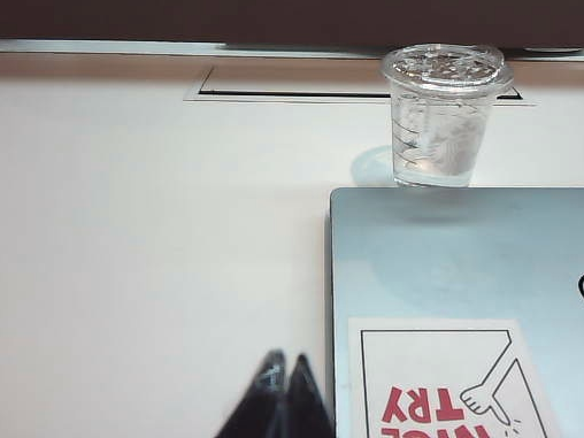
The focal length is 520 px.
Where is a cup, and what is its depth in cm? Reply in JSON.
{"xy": [446, 86], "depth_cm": 35.2}
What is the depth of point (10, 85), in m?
0.615
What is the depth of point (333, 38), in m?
0.711
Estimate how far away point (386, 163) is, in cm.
46.8
